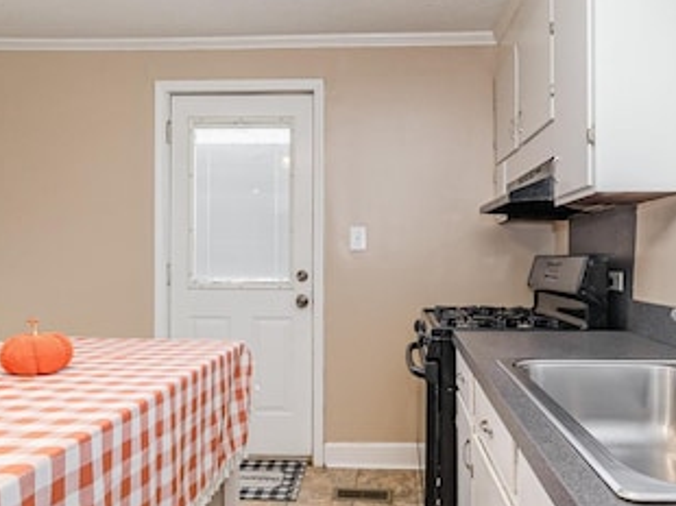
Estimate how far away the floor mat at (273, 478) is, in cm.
309.4
